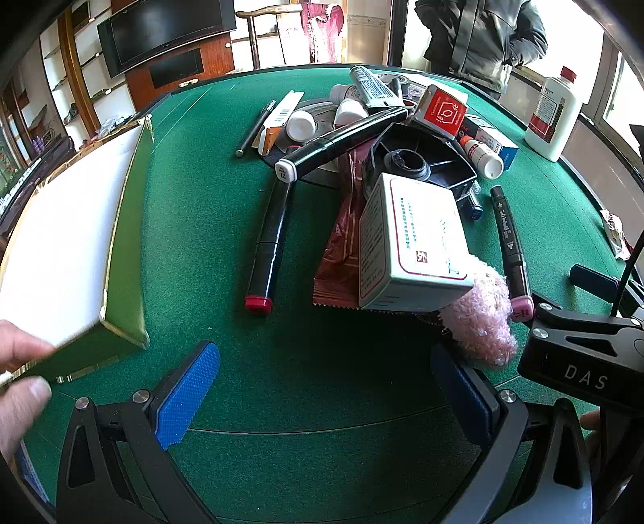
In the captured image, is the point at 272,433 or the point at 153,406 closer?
the point at 153,406

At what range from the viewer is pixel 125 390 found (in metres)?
0.103

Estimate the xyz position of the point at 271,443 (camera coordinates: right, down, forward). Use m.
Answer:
(-0.023, 0.079, 0.095)

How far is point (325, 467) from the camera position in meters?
0.088

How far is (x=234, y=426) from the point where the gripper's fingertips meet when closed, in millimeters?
65

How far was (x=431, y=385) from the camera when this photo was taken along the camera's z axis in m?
0.108

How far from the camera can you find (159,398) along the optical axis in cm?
6.3

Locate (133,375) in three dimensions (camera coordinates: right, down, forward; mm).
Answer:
(-114, 61, 109)

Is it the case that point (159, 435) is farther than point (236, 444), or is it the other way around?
point (236, 444)

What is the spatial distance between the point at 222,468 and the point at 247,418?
3.1cm

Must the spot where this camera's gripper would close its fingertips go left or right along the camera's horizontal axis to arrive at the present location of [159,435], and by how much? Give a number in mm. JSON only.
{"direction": "left", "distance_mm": 48}

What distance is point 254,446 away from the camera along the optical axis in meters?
0.094

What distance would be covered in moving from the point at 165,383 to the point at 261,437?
0.176 feet

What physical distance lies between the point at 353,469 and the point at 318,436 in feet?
0.077

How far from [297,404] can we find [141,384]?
95mm

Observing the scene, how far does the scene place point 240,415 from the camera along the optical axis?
0.338 ft

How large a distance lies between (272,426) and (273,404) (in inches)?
0.45

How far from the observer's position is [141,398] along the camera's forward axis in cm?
6.0

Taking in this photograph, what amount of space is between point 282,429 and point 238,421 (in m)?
0.022

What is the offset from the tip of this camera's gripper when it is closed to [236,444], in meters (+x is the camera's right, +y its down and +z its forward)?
(-0.040, 0.047, -0.037)

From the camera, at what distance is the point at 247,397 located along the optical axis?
0.108m

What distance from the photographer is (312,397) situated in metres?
0.108

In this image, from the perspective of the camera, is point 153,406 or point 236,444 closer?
point 153,406

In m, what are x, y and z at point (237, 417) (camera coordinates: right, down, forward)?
(-0.041, 0.070, 0.102)
